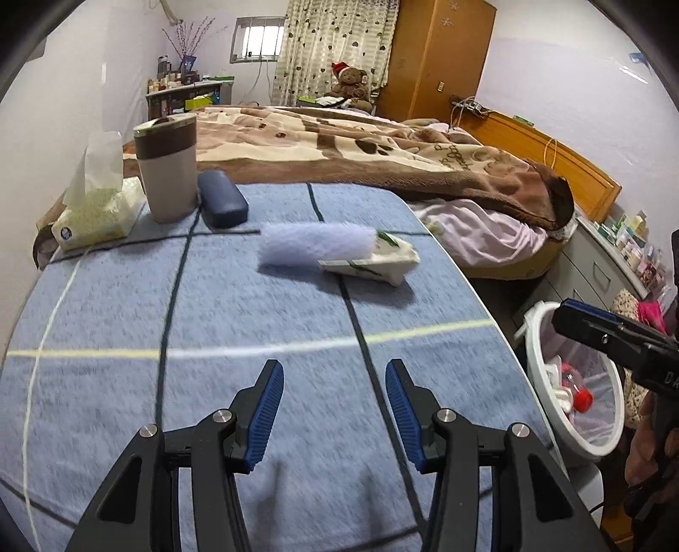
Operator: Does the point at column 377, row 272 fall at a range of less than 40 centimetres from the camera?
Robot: yes
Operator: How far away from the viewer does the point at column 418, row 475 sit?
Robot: 14.2 centimetres
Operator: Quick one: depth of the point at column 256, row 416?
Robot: 7.7 centimetres
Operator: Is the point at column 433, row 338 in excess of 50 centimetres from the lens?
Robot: no
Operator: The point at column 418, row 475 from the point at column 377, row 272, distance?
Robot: 17.9 centimetres
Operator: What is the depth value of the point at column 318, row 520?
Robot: 11.4 centimetres
